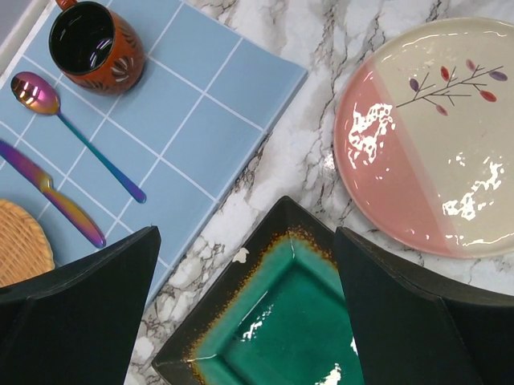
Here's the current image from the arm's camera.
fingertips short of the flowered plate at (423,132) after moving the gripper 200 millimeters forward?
No.
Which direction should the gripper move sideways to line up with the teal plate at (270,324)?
right
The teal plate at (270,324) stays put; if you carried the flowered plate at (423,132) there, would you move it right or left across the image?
left
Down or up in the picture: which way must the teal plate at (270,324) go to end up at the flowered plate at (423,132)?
up
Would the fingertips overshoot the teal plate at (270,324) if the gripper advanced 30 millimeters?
Yes.
